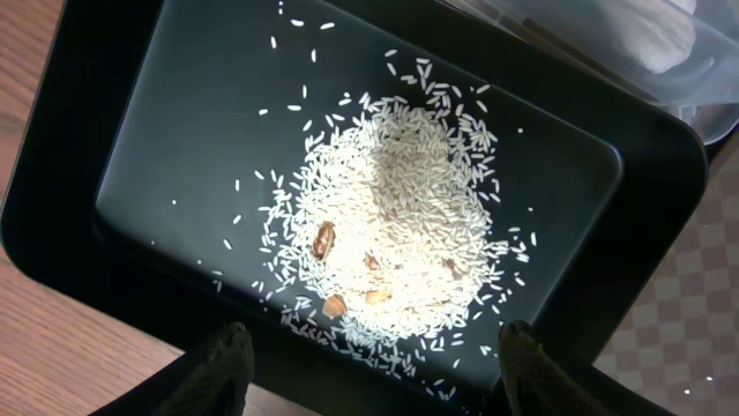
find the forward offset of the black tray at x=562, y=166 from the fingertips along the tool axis 0.111 m.
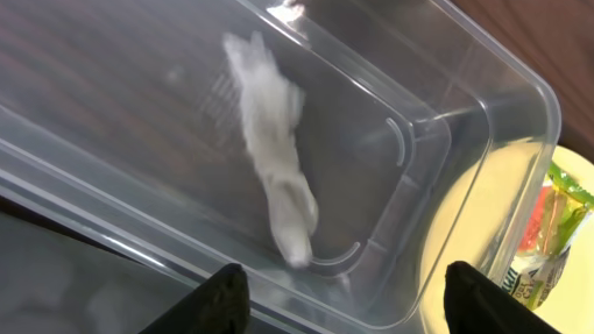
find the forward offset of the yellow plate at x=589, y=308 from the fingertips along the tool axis 0.129 m.
